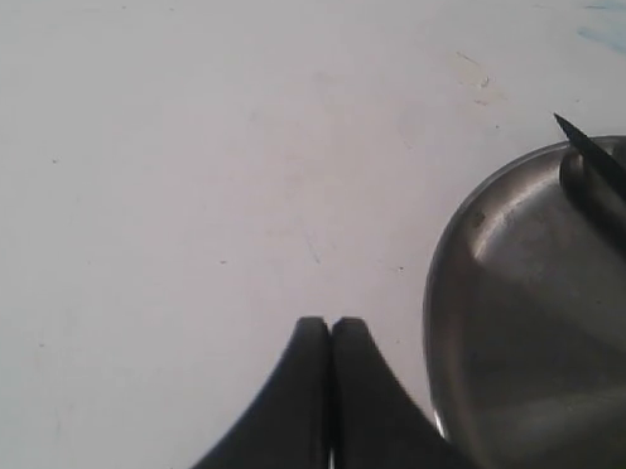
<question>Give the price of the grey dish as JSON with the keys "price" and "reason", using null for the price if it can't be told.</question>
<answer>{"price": null, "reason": "The photo doesn't show what the dish cost."}</answer>
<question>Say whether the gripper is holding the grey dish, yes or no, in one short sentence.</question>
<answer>No, the gripper isn't holding the dish.</answer>
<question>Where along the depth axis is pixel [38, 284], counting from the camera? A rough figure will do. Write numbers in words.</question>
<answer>Two hundred ninety-eight millimetres.</answer>
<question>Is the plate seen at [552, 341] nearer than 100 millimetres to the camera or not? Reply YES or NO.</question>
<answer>NO.</answer>
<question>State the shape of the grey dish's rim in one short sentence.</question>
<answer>The rim is curved, like part of a circle.</answer>
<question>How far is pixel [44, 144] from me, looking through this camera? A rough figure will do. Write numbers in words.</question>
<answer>Three hundred forty-three millimetres.</answer>
